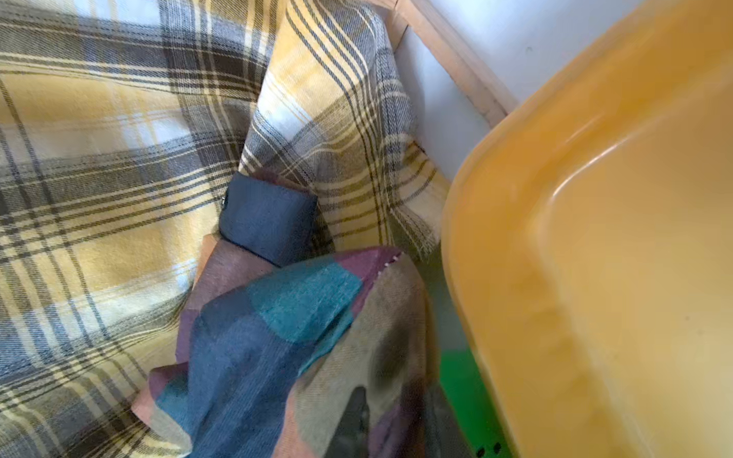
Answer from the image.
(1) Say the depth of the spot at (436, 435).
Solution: About 7.8 centimeters from the camera.
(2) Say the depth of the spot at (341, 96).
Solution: About 26.4 centimeters from the camera.
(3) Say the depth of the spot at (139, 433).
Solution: About 30.5 centimeters from the camera.
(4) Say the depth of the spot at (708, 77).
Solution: About 11.3 centimeters from the camera.
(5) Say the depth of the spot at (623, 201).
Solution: About 14.6 centimeters from the camera.
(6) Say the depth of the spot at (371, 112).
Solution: About 24.1 centimeters from the camera.
